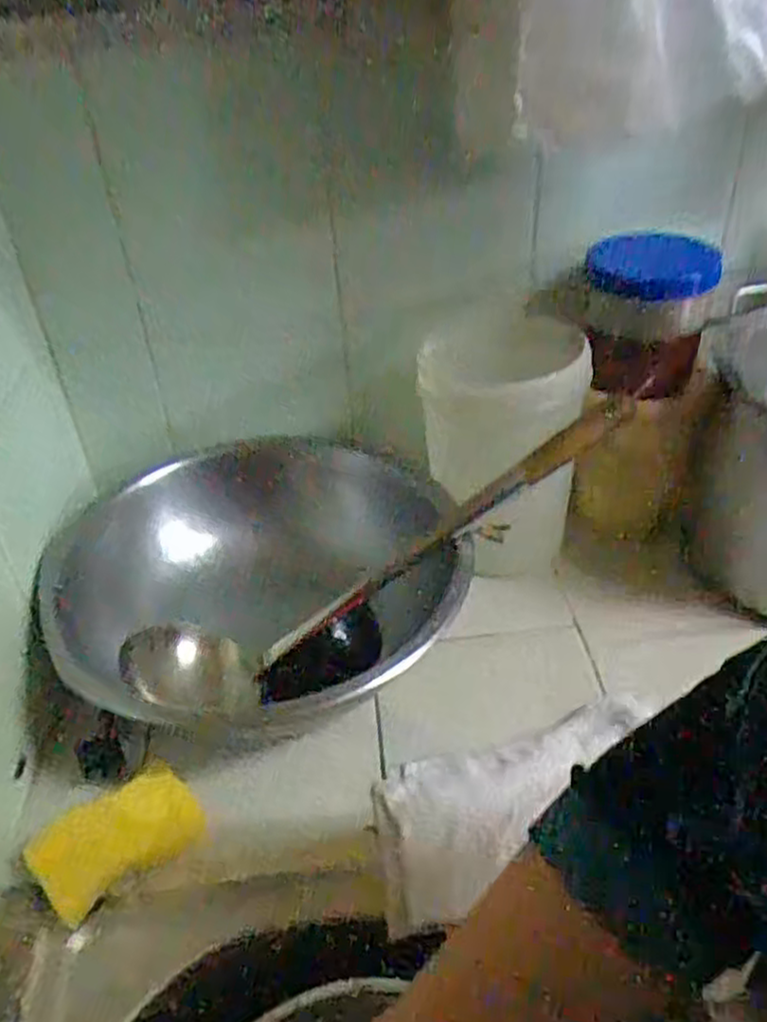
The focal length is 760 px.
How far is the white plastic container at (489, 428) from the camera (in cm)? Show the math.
Opposite edges: (500, 309), (500, 577)
Physical size ≈ 27.4 cm
Apparent size = 577 − 309 = 268 px
Depth = focal length × physical size ÷ apparent size = 760 × 27.4 ÷ 268 = 77.7 cm
